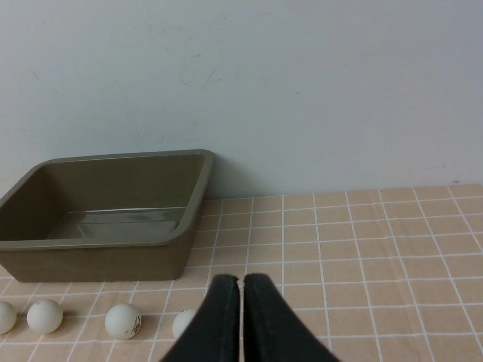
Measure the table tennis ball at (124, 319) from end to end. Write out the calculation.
Actual size ≈ 3.9 cm
Edge pixels: (110, 334), (136, 308)
Size in the image = √((136 − 110)² + (334 − 308)²) = 37 px
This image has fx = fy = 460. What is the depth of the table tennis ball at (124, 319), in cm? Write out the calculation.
Distance from the camera = focal length × actual size ÷ size in the image = 460 × 3.9 ÷ 37 = 48.5 cm
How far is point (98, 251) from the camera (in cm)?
55.6
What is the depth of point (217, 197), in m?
0.749
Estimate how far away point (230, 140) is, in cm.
69.1
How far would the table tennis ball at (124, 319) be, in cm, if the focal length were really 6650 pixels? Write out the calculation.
Distance from the camera = focal length × actual size ÷ size in the image = 6650 × 3.9 ÷ 37 = 700.9 cm
